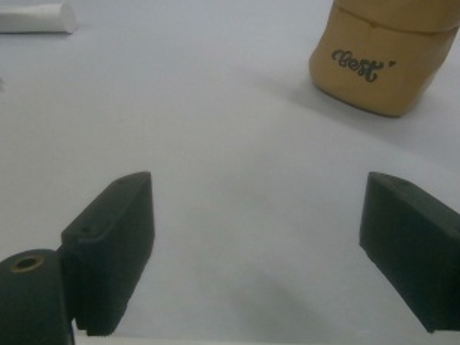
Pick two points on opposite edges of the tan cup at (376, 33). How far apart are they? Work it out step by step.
Actual size: about 7.2 cm
Edges: (329, 16), (444, 59)
Size in the image = sqrt((444 - 329)^2 + (59 - 16)^2) = 123 px
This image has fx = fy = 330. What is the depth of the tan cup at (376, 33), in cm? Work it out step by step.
Distance = focal length * actual size / size in the image = 330 * 7.2 / 123 = 19.3 cm
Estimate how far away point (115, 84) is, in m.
0.247
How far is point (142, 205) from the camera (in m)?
0.086
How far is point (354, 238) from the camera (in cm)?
15.5
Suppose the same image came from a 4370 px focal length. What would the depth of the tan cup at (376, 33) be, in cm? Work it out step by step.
Distance = focal length * actual size / size in the image = 4370 * 7.2 / 123 = 255.8 cm
